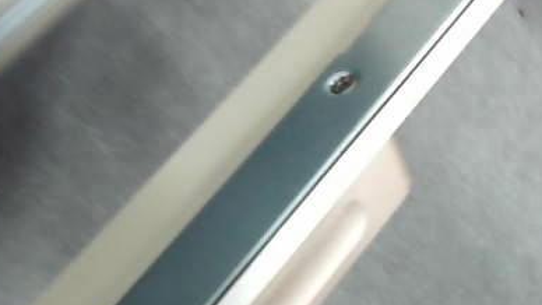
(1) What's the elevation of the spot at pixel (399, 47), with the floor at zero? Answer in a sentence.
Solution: Measured up from the floor, the spot at pixel (399, 47) is at 17.1 cm.
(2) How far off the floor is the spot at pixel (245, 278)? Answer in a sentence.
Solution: Relative to the floor, the height of the spot at pixel (245, 278) is 17.4 cm.
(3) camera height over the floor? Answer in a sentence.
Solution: The camera is 27.5 cm above the floor.
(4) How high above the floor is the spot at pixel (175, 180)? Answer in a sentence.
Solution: Relative to the floor, the height of the spot at pixel (175, 180) is 14.4 cm.
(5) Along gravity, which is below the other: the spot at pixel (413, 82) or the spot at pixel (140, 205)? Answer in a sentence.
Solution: Of the spot at pixel (413, 82) and the spot at pixel (140, 205), the spot at pixel (140, 205) is lower.
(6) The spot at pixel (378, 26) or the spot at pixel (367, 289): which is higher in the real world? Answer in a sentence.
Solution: Of the spot at pixel (378, 26) and the spot at pixel (367, 289), the spot at pixel (378, 26) is higher.
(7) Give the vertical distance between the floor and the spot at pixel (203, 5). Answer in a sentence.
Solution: Measured up from the floor, the spot at pixel (203, 5) is at 0.0 cm.
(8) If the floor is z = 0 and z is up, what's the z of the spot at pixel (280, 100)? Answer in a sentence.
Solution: Measured up from the floor, the spot at pixel (280, 100) is at 15.3 cm.
